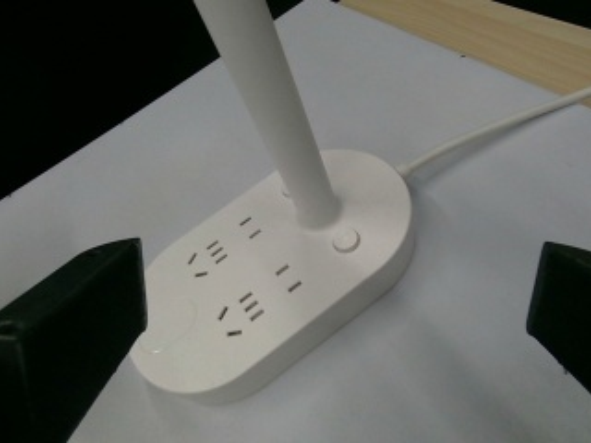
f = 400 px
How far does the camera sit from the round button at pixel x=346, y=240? 8.4 inches.
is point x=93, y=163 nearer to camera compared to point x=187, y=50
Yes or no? Yes.
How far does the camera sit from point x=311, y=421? 7.8 inches.
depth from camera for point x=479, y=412 7.0 inches.
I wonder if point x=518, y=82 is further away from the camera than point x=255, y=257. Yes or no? Yes.
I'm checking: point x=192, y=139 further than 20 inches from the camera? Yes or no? No.
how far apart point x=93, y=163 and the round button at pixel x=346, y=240 11.2 inches.
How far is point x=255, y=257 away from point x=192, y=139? 6.8 inches.
